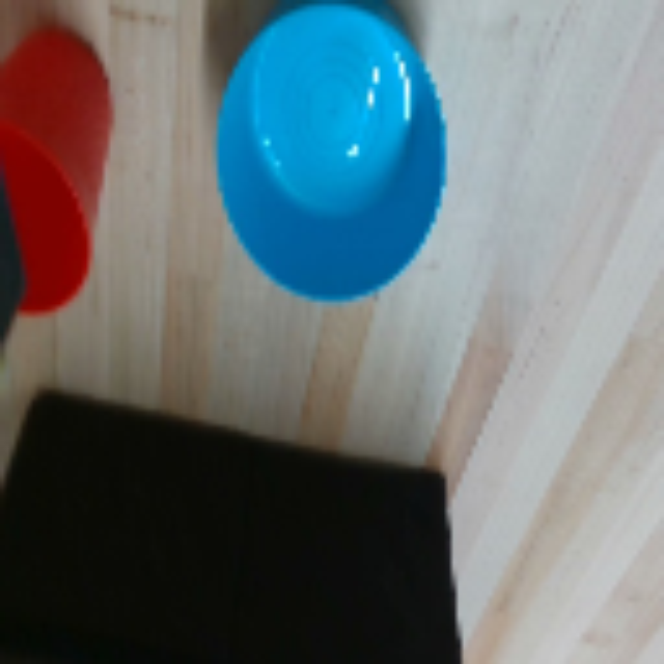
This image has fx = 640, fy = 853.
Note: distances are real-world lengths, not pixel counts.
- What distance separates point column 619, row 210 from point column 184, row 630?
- 31.2 cm
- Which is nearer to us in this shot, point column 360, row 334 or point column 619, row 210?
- Point column 619, row 210
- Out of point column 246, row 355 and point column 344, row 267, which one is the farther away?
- Point column 246, row 355
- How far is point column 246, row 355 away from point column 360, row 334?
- 8.1 cm
